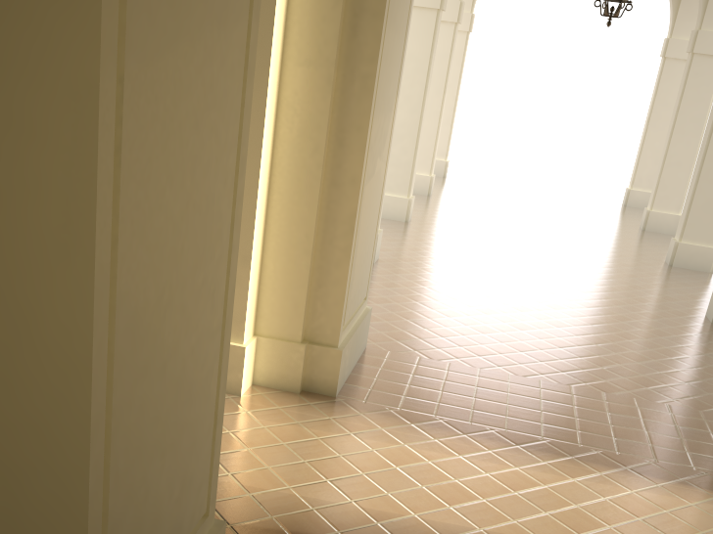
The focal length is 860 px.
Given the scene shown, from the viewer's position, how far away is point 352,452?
20.3 feet

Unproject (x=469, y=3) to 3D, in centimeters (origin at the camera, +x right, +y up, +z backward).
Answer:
(276, 639, -2249)

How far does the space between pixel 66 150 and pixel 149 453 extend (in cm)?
123

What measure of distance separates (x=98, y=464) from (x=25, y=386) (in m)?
0.33

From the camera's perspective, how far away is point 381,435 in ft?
21.5

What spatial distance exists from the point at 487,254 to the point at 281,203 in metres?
7.68

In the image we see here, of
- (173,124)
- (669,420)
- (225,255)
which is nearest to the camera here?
(173,124)

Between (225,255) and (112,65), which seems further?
(225,255)

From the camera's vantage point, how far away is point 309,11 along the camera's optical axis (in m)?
6.58

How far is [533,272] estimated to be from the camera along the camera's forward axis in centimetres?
1325

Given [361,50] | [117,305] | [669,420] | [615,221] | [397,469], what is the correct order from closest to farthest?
[117,305]
[397,469]
[361,50]
[669,420]
[615,221]

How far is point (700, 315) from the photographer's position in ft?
39.4

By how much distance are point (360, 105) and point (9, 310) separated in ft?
14.9

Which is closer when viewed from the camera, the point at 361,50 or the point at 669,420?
the point at 361,50

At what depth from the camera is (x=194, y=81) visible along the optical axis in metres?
3.03

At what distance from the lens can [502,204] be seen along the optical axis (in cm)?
1989

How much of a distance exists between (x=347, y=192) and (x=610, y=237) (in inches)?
464

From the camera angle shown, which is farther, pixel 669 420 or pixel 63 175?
pixel 669 420

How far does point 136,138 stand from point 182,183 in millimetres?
442

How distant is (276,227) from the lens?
6.95m

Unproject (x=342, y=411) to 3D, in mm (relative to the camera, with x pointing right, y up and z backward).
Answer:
(-114, -1173, -6920)

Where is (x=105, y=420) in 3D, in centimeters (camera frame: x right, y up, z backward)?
(-82, -50, -273)

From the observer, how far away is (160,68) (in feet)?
8.96
